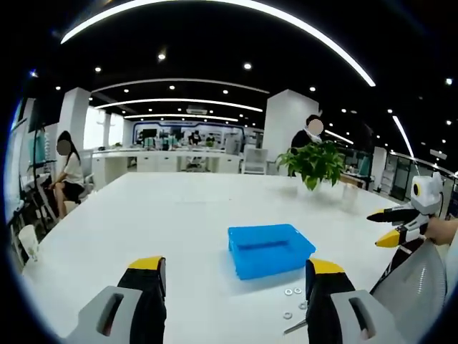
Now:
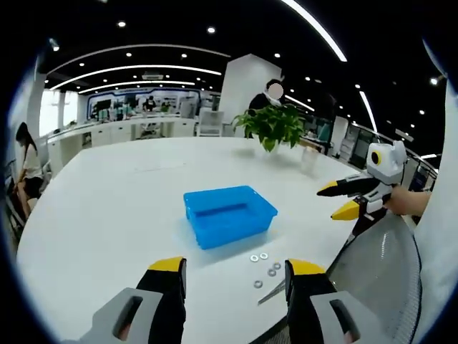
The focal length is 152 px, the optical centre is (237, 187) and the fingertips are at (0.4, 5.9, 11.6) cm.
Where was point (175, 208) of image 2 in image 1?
[217, 241]
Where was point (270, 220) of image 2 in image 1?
[308, 257]
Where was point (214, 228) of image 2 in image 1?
[254, 262]
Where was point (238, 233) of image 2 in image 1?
[276, 268]
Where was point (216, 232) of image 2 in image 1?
[255, 265]
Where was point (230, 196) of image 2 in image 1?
[272, 233]
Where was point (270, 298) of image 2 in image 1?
[296, 329]
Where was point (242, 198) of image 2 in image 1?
[283, 235]
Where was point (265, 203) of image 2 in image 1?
[305, 241]
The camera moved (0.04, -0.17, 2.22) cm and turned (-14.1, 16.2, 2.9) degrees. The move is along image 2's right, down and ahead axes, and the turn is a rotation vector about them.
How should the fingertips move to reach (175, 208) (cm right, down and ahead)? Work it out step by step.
In image 1: (217, 241)
Lens distortion: small
With the camera's turn undone = (217, 241) rotated by (14.1, -16.2, -2.9) degrees = (175, 206)
Parallax in y = 206 - 208 = -2 px, too small to triangulate
Depth ≈ 33.5 cm
Right of the camera ≈ -14.5 cm
Down from the camera ≈ 5.0 cm
Offset = (right, down, depth) - fingertips = (-14.5, 5.0, 33.5) - (0.4, 5.9, 11.6) = (-14.9, -0.9, 21.9) cm
Between the fingers? no
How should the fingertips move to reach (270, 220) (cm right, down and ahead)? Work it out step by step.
In image 1: (308, 257)
Lens distortion: too large to triangulate
Depth ≈ 30.7 cm
Right of the camera ≈ 7.1 cm
Down from the camera ≈ 6.9 cm
Offset = (right, down, depth) - fingertips = (7.1, 6.9, 30.7) - (0.4, 5.9, 11.6) = (6.7, 1.0, 19.1) cm
Between the fingers? no
